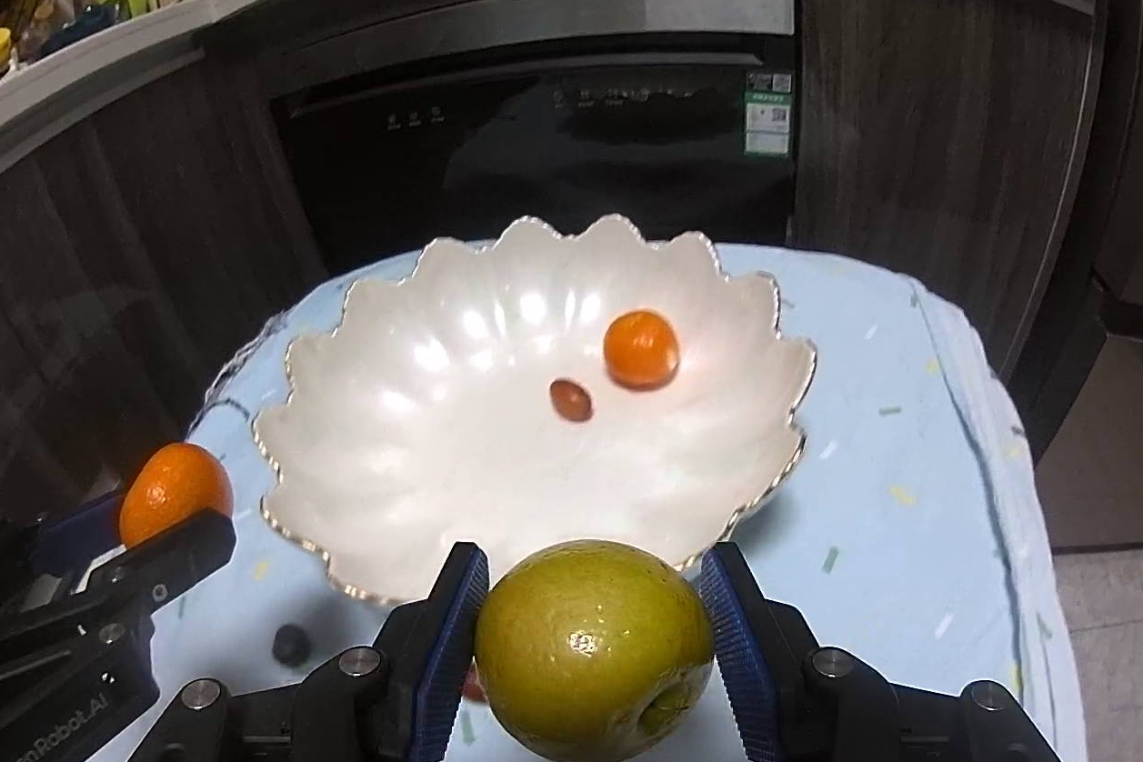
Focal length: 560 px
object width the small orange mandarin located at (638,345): 4 cm
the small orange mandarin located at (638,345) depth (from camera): 31 cm
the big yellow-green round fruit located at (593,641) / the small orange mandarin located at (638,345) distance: 24 cm
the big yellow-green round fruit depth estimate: 8 cm
